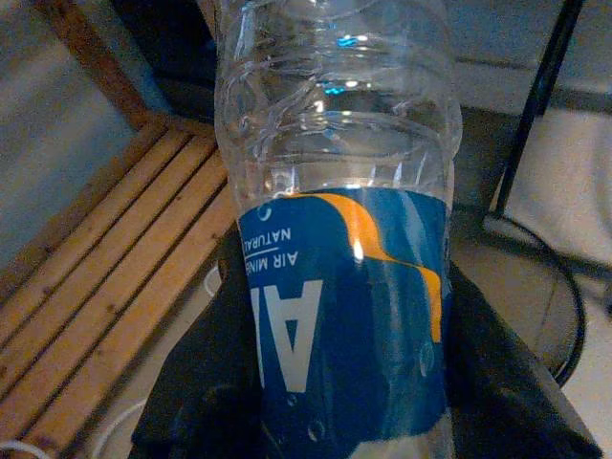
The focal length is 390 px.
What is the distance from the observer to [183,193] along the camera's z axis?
703mm

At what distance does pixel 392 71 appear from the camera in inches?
2.87

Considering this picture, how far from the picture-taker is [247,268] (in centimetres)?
6.9

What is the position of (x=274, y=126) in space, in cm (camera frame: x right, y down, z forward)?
(-0.7, -1.9, 7.2)

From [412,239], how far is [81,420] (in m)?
0.623

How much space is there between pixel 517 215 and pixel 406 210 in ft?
2.155

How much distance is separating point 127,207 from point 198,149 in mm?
173

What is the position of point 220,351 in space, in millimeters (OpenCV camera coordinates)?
(-14, 19, 59)

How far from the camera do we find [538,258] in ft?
2.039

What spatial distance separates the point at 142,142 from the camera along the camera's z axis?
802mm

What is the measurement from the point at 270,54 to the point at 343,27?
0.015 meters

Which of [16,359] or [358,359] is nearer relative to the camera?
[358,359]

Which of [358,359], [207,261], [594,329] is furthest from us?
[207,261]

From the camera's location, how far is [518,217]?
24.85 inches

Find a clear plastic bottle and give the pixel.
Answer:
[339,221]

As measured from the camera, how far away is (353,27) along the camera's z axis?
74 mm

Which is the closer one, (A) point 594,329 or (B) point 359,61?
(B) point 359,61

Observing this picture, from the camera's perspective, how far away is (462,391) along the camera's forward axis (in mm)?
64
